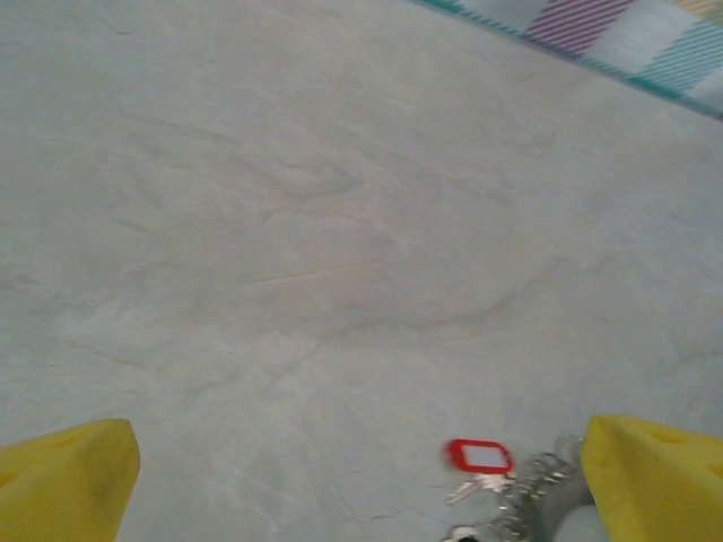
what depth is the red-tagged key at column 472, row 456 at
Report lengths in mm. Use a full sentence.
Looking through the camera, the red-tagged key at column 472, row 456 is about 292 mm away.
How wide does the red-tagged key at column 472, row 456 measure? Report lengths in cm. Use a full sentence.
The real width of the red-tagged key at column 472, row 456 is roughly 2.1 cm.
